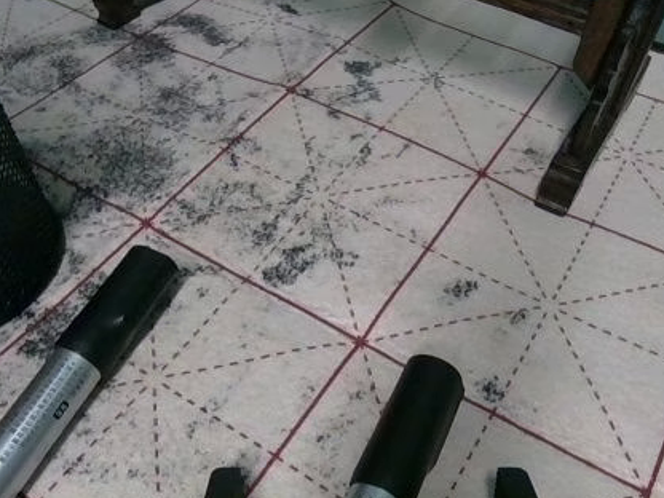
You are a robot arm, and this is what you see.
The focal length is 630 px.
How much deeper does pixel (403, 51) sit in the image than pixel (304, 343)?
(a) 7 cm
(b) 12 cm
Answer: b
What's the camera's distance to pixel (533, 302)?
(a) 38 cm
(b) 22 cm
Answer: b
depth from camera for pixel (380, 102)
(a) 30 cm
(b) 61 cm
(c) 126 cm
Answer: a
